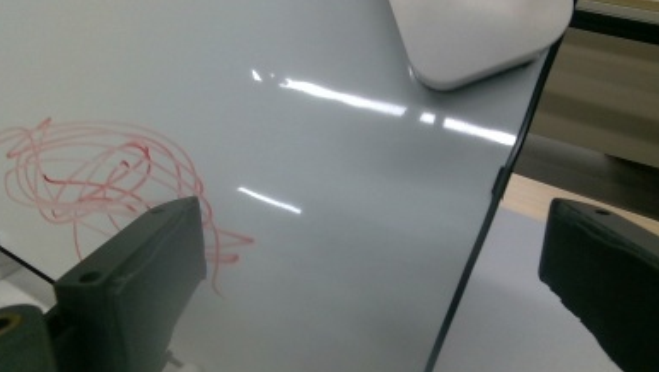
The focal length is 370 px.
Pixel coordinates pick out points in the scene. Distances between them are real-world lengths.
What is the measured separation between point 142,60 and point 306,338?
18.1 cm

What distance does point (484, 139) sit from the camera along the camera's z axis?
0.158 m

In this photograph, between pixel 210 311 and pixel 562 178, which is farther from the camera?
pixel 562 178

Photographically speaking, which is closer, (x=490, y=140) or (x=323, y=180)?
(x=490, y=140)

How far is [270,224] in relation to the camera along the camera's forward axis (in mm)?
183

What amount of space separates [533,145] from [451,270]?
4.824 feet

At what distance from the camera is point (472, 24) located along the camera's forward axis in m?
0.142

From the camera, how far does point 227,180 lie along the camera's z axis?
0.193 m

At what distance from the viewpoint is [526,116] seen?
152 mm

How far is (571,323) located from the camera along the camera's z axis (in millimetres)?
260

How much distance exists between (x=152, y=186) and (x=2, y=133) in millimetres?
129

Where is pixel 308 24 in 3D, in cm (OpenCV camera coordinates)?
(-1.1, -8.1, 18.7)

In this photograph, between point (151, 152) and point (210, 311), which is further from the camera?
point (151, 152)

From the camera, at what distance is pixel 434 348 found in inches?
6.12

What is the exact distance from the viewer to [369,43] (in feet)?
0.576

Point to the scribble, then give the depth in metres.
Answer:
(104,180), 0.218 metres

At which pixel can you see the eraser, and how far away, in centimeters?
(478, 26), 14.2 centimeters

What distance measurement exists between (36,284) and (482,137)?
0.289m

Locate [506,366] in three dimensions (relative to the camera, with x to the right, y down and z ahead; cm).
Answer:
(11.3, 11.5, 23.3)
